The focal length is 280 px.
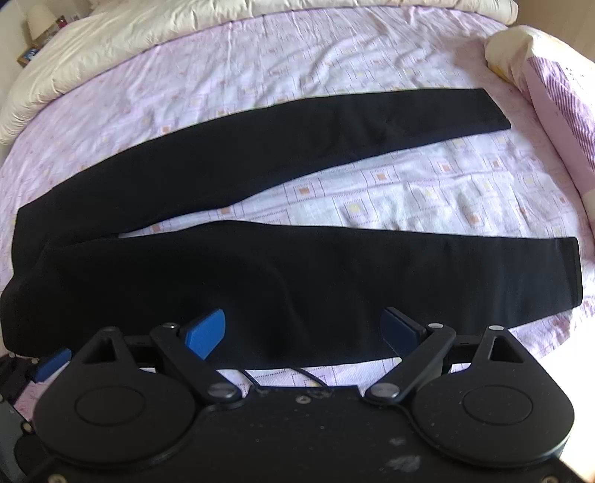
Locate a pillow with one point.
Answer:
[550, 93]

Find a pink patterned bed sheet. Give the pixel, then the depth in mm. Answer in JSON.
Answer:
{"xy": [427, 193], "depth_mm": 289}

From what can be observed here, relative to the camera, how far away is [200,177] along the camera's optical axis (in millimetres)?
301

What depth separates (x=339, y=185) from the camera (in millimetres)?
296

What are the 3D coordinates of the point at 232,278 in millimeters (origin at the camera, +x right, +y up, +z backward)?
(-69, -31, -257)

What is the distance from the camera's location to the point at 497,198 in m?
0.283

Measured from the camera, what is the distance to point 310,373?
237 millimetres

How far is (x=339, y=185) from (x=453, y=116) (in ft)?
0.721

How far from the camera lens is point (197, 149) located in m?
0.319

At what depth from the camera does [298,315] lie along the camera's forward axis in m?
0.247

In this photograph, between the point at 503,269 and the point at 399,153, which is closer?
the point at 503,269

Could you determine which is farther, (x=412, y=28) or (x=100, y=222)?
(x=412, y=28)

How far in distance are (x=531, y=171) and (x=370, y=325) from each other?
331 mm

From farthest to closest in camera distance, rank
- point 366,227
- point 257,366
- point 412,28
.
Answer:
point 412,28, point 366,227, point 257,366

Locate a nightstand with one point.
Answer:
[27, 57]

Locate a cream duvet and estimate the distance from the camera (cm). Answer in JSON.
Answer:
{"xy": [148, 33], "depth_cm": 43.0}

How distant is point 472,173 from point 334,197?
0.606ft

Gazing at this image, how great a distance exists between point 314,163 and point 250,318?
18.1cm

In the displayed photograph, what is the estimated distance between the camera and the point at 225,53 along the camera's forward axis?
1.402ft

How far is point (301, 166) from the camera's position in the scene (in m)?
0.304

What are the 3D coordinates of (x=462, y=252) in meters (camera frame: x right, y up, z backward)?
(0.164, -0.007, -0.257)
